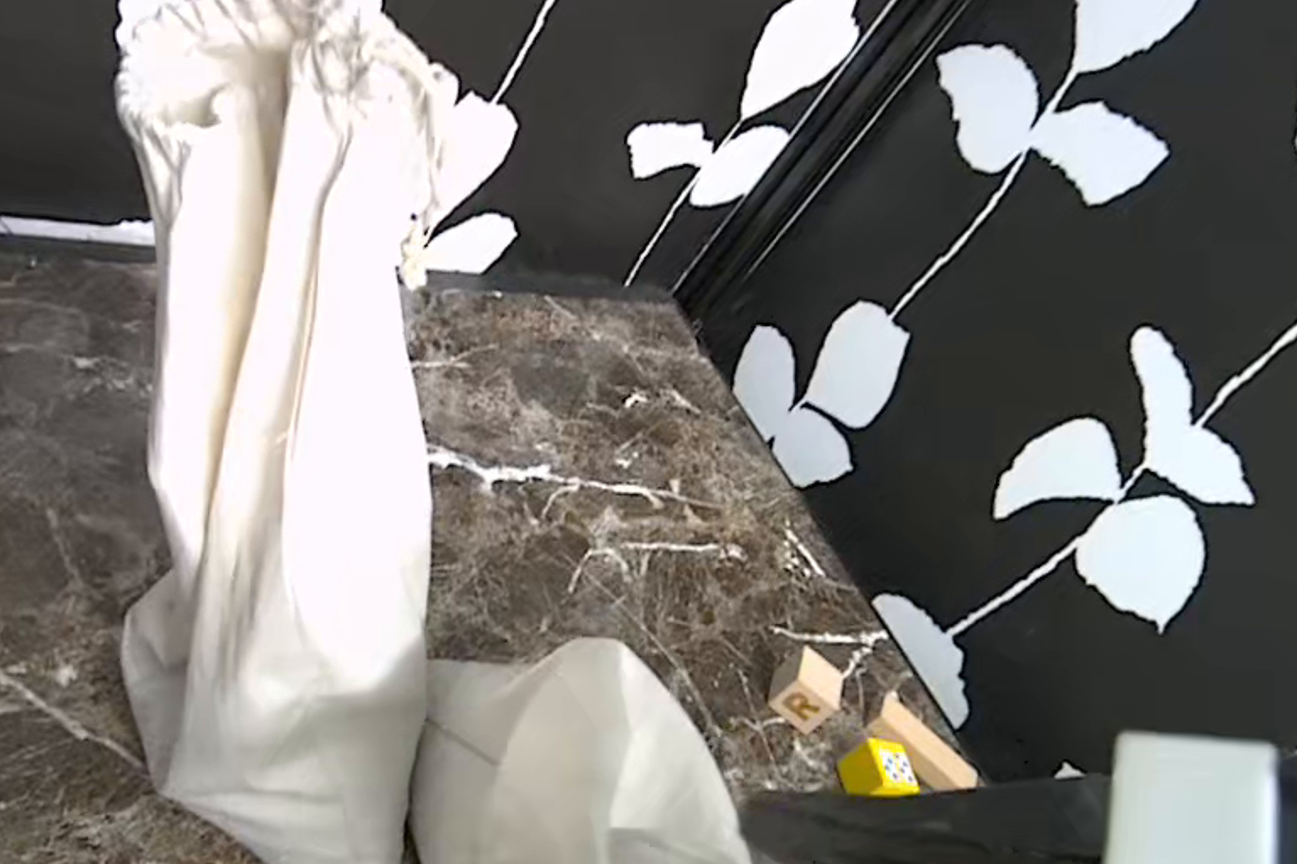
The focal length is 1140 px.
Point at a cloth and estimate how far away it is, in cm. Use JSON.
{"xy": [284, 109], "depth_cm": 31.4}
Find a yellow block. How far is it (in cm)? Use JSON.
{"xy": [871, 763], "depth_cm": 65.7}
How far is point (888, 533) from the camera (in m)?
0.888
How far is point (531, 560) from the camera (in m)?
0.643
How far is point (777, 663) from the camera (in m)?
0.709
